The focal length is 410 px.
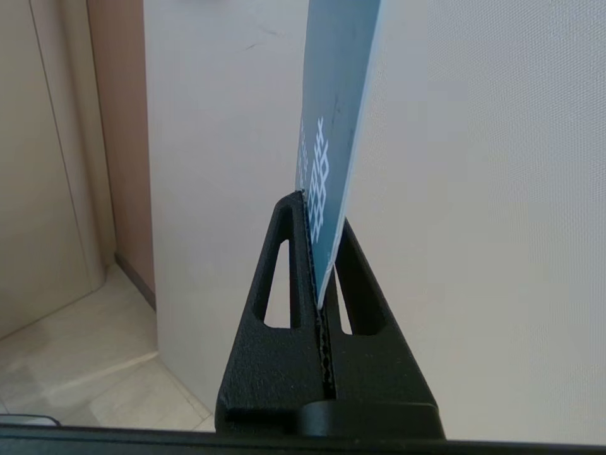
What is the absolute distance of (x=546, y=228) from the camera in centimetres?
27.7

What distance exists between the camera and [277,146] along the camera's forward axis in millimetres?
396

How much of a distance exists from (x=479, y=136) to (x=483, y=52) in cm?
5.1

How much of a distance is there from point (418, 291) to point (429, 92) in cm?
16.9

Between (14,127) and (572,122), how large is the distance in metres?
0.791

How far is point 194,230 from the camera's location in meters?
0.571

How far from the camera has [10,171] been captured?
70.4 centimetres

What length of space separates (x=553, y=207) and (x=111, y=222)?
0.979 m

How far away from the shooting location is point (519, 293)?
0.310 m

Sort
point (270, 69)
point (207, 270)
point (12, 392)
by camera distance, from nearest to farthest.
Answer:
point (270, 69), point (207, 270), point (12, 392)

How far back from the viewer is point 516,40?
9.44 inches

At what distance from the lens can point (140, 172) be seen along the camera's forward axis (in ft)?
2.629

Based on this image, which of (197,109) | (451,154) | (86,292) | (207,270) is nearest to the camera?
(451,154)

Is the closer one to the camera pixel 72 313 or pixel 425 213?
pixel 425 213

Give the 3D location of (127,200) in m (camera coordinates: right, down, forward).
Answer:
(-0.403, -0.063, 0.899)

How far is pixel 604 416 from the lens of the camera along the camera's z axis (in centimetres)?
31.1

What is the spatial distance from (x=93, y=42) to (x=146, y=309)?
2.055 feet

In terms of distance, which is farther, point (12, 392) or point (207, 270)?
point (12, 392)

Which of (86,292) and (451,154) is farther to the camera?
(86,292)

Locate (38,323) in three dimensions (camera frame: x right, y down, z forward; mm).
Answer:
(-656, 236, 949)

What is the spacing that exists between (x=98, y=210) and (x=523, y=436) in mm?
918

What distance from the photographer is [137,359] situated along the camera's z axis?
36.32 inches

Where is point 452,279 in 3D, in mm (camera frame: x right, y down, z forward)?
(119, 42, 339)
